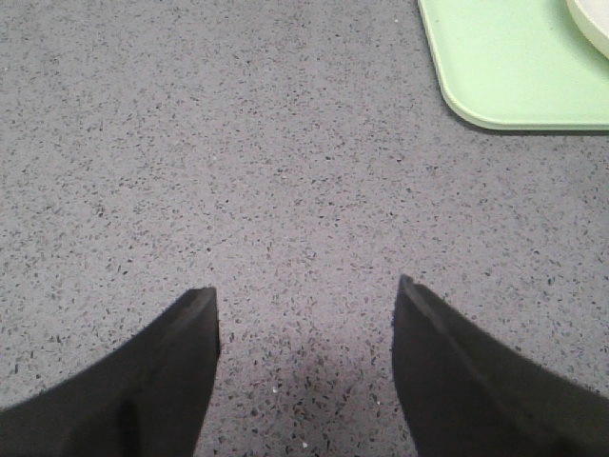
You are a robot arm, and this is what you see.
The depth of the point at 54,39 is 34 centimeters.
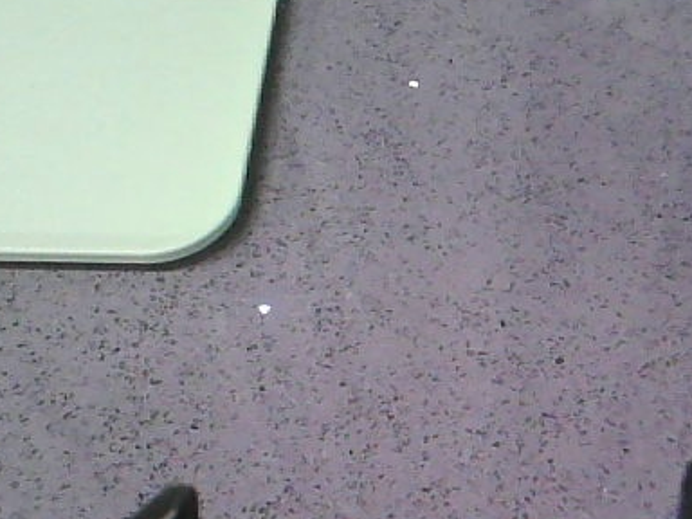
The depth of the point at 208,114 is 42 centimeters.
